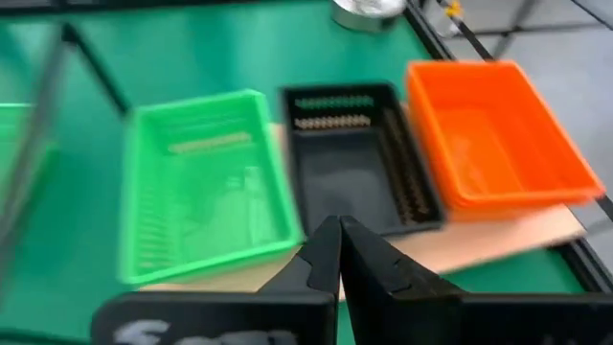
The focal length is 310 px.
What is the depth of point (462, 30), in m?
1.98
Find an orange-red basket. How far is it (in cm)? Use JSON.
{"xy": [511, 169], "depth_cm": 30.2}
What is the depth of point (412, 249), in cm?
27.1
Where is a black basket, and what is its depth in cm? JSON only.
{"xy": [360, 176], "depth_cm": 31.0}
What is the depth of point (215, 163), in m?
0.30
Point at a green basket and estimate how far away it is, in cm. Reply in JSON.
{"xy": [212, 217], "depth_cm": 27.5}
